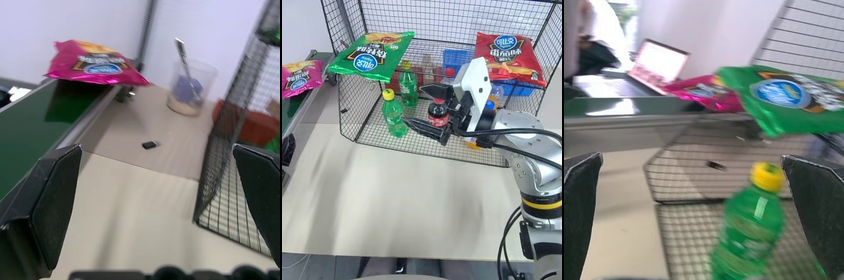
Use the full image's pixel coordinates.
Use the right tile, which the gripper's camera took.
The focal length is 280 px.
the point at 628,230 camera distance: 0.362 m
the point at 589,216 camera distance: 0.083 m
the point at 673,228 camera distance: 0.385 m
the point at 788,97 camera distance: 0.280 m
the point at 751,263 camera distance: 0.291 m
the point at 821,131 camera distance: 0.230 m
